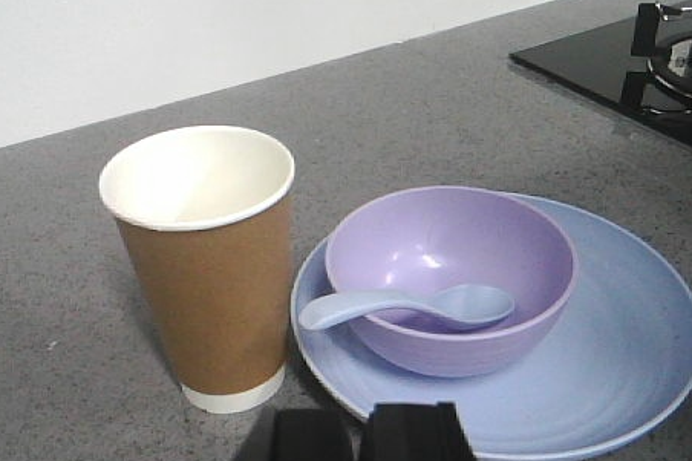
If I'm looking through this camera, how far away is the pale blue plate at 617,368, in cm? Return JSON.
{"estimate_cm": 41.6}

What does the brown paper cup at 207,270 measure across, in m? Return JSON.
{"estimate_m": 0.074}

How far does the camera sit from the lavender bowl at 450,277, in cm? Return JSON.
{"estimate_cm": 47.2}

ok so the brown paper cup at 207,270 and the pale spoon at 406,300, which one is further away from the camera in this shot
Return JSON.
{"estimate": "pale spoon"}

